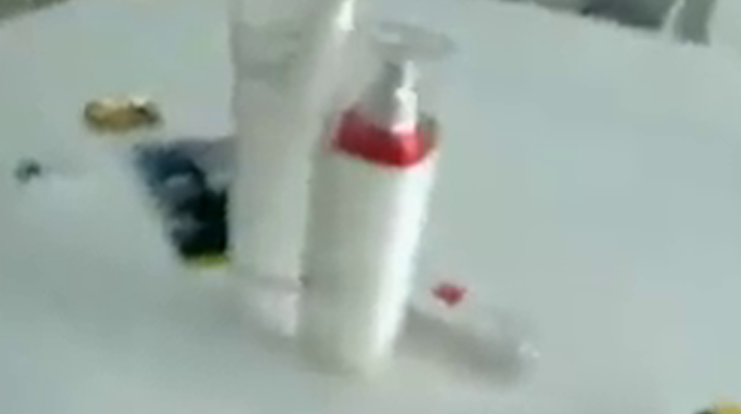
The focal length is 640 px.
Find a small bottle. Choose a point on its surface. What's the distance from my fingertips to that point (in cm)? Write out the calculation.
Where the fingertips would meet: at (372, 380), depth: about 12.8 cm
Small bottle: at (376, 164), depth: about 25.3 cm
Forward = object depth - fingertip depth = 25.3 - 12.8 = 12.5 cm
Right of the fingertips: about 1.2 cm
Down from the fingertips: about -3.7 cm
Distance = sqrt(forward^2 + right^2 + down^2) = sqrt(12.5^2 + 1.2^2 + (-3.7)^2) = 13.1 cm
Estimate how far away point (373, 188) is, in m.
0.257
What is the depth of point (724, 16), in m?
2.344
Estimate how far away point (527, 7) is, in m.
1.058
